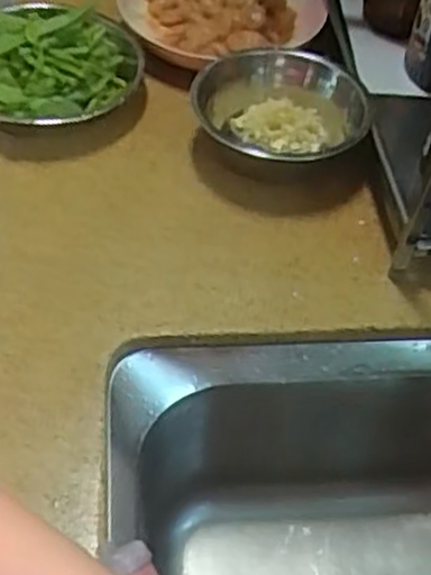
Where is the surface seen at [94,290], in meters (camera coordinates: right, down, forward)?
(-0.091, 0.002, 0.600)

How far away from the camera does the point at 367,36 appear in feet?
2.61

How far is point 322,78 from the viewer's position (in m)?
0.72

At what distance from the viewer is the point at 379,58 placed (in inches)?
30.83

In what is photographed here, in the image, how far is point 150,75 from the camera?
78.7 cm

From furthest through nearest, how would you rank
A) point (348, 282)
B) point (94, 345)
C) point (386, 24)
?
point (386, 24) → point (348, 282) → point (94, 345)

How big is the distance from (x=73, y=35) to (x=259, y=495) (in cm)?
43.5

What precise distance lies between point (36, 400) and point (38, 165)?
0.24 m

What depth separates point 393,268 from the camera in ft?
2.03

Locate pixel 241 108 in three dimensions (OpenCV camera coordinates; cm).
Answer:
(2.4, -16.5, 74.6)

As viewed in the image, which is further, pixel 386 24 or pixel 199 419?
pixel 386 24

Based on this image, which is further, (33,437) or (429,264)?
(429,264)

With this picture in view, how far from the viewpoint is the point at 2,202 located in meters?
0.66

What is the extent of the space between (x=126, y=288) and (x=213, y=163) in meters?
0.16

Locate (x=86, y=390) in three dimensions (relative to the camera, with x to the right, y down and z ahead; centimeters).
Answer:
(-8.9, 7.1, 54.3)

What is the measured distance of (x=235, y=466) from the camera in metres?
0.68

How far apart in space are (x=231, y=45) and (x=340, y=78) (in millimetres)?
127

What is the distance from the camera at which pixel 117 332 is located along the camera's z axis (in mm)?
572

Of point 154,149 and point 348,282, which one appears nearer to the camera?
point 348,282

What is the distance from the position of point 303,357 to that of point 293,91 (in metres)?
0.27

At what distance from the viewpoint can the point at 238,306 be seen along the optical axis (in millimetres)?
603

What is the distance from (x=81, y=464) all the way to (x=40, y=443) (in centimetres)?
3.2

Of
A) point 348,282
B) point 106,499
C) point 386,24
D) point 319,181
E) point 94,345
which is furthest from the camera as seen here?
point 386,24
